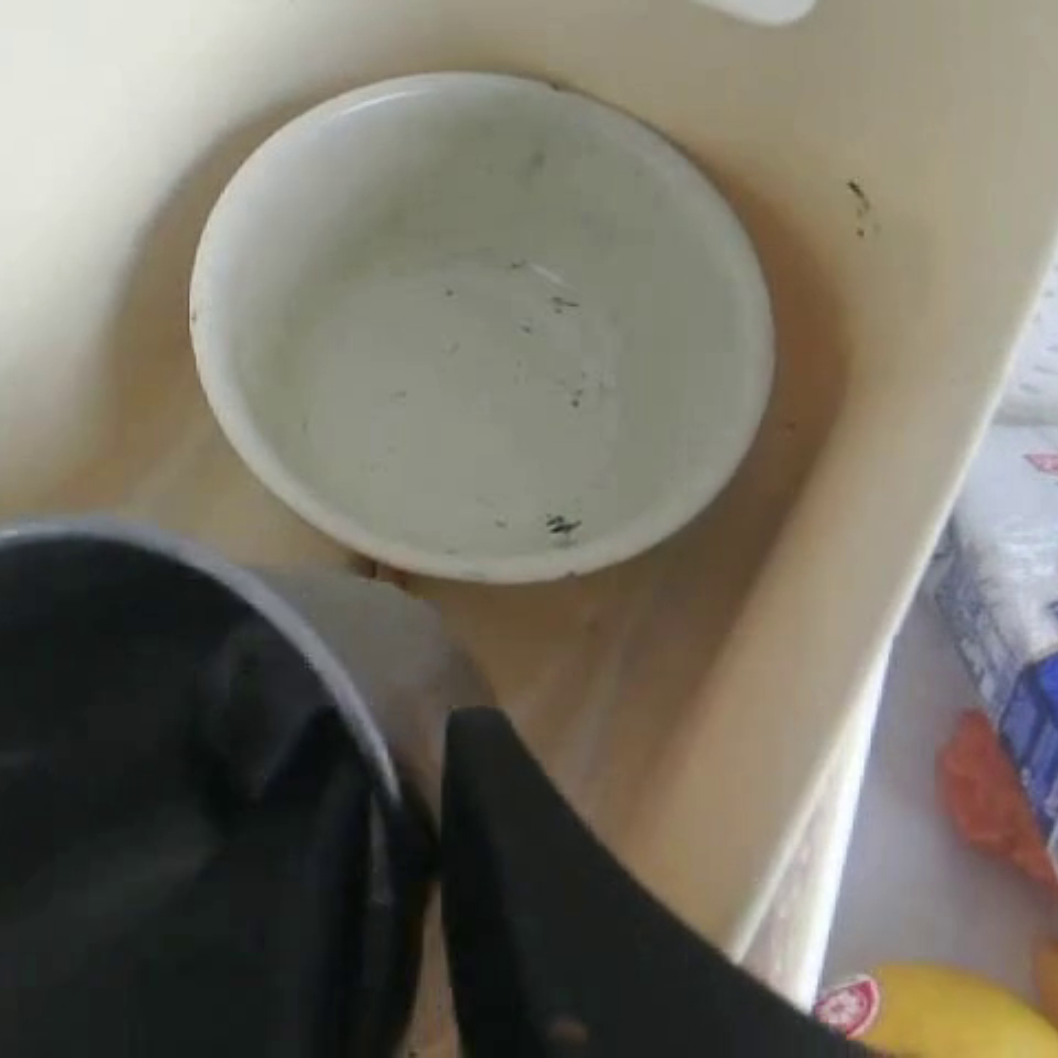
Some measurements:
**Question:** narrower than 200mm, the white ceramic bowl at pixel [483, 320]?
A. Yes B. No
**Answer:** A. Yes

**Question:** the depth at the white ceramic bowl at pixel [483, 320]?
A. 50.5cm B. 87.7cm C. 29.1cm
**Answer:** C. 29.1cm

